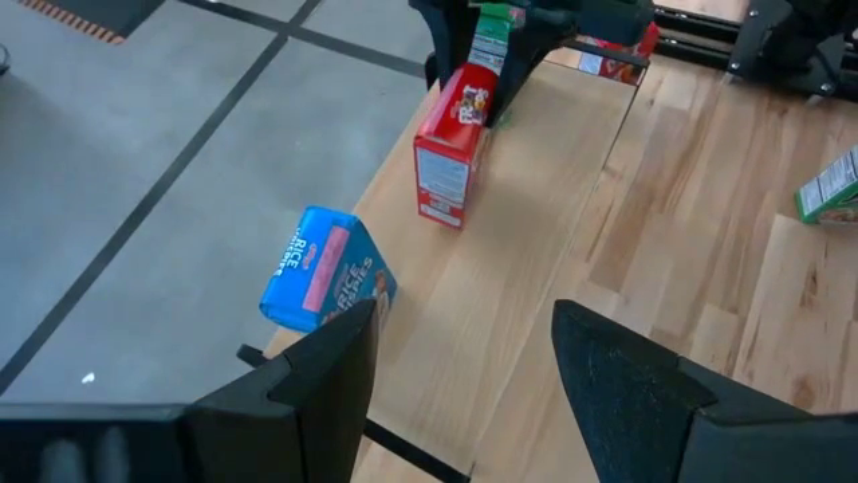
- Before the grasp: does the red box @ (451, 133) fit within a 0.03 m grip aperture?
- nope
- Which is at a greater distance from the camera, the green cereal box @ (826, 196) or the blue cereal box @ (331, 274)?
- Comparing the green cereal box @ (826, 196) with the blue cereal box @ (331, 274), the object at greater depth is the green cereal box.
